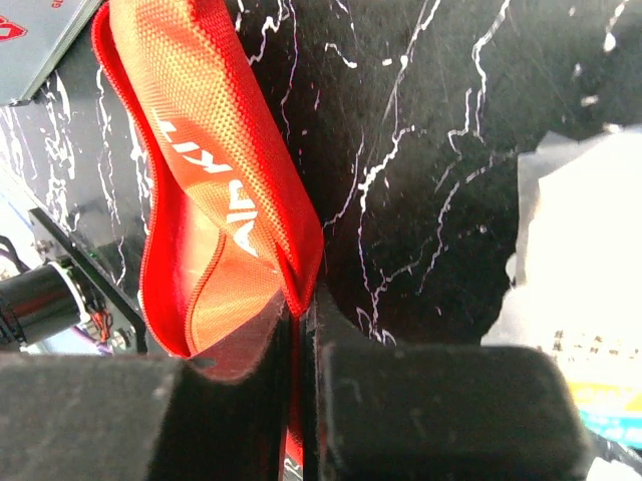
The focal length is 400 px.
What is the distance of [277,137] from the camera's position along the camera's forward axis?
4.75 inches

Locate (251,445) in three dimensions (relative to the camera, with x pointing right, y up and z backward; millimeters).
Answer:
(-11, -32, -62)

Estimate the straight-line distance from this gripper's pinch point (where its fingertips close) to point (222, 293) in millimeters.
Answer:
51

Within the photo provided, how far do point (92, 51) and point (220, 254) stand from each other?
0.457 feet

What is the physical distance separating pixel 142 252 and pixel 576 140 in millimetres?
251

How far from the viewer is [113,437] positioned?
2.9cm

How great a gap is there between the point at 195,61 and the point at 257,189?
0.039m

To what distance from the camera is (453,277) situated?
4.90 inches

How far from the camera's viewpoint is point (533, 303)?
0.088 metres

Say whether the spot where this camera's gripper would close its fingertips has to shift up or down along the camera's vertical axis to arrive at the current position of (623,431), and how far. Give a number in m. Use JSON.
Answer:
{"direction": "down", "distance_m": 0.027}

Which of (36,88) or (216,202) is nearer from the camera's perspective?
(216,202)

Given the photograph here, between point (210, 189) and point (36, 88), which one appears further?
point (36, 88)

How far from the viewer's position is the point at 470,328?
4.99 inches

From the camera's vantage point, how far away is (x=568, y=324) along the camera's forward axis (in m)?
0.085

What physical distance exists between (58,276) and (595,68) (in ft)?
1.296

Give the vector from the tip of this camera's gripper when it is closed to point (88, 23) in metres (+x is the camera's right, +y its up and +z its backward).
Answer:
(-0.115, 0.133, -0.056)

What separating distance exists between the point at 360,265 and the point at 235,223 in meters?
0.048

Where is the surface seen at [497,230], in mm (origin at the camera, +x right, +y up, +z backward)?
(49, 4, -111)

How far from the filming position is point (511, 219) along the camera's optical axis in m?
0.107

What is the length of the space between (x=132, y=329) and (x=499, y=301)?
0.965ft

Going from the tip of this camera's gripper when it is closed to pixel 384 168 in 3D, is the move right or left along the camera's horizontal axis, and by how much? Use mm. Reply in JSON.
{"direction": "right", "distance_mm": 28}

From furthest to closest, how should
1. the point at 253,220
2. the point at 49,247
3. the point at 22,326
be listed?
the point at 49,247, the point at 22,326, the point at 253,220

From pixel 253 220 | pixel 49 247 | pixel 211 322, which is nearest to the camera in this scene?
pixel 253 220

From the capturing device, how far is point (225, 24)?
0.363 feet

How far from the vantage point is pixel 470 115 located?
10.4 centimetres

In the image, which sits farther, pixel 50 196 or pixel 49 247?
pixel 49 247

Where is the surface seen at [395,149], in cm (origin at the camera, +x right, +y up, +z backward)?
(2.3, 2.9, -12.2)
